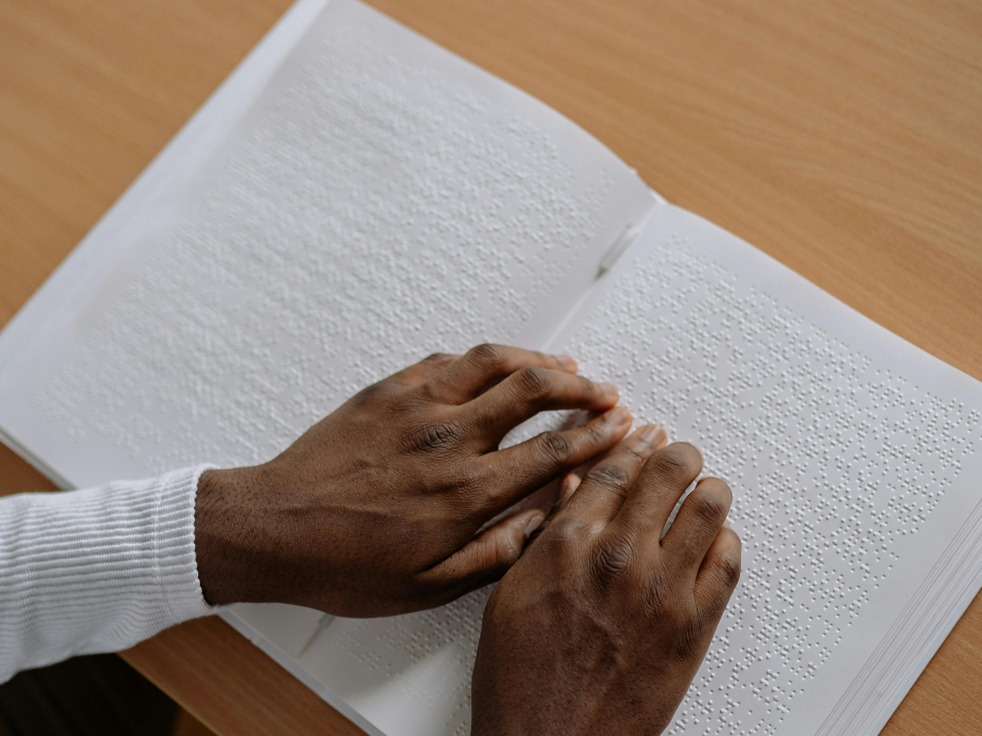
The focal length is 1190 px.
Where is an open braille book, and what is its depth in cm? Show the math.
Pixel: (612, 278)
Edge pixels: (142, 174), (925, 661)
Span in the image = √((925 - 142)² + (661 - 174)²) = 922 px
Actual span ≈ 41.0 cm
Depth = focal length × actual span / span in the image = 1190 × 41.0 / 922 = 52.9 cm
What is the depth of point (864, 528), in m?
0.484
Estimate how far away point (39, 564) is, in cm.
49.8
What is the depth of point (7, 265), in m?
0.596
